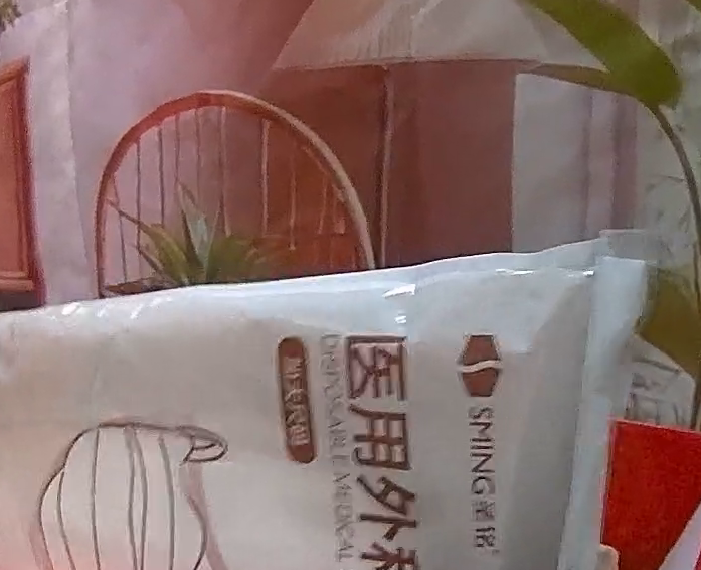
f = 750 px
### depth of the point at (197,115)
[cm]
~70.7 centimetres

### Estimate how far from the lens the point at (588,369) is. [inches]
~4.6 inches

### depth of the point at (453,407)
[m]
~0.131 metres

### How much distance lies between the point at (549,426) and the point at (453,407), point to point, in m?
~0.020 metres

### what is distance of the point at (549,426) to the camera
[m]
~0.118 metres

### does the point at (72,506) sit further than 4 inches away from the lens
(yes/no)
Yes

